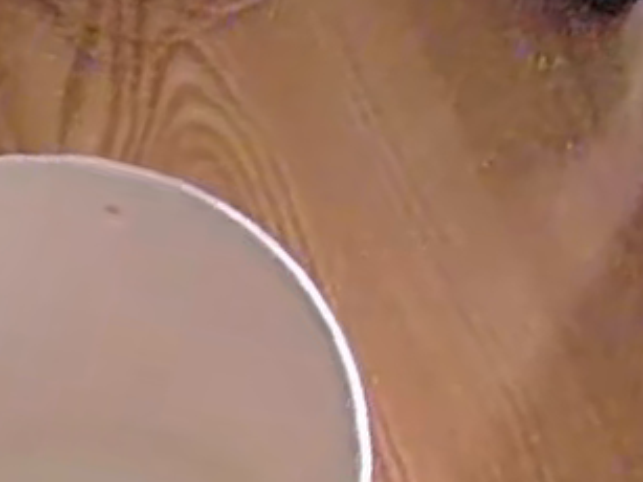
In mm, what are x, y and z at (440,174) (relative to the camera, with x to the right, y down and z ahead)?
(43, -24, 515)

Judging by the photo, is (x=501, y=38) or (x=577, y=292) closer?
(x=577, y=292)

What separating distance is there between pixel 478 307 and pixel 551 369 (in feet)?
0.109

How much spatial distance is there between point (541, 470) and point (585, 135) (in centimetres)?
13.1

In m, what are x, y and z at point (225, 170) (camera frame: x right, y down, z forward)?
(-0.034, -0.025, 0.506)

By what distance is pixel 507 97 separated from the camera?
52.9 cm

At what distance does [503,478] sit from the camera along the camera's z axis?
45.3cm

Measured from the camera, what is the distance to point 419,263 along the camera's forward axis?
497 millimetres

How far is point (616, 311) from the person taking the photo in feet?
1.586

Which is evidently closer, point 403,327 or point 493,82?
point 403,327

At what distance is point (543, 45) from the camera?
0.536 meters

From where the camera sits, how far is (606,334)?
480mm

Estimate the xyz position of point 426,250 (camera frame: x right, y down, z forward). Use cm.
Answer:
(3.7, 0.3, 50.0)

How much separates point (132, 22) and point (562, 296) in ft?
0.633

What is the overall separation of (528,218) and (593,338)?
0.168 ft

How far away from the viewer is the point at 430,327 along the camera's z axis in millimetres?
480

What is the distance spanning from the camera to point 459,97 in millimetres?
530

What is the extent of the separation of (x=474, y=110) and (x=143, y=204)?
201 millimetres

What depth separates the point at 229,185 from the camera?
501mm

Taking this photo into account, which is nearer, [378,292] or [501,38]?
[378,292]

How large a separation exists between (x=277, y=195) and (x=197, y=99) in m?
0.051
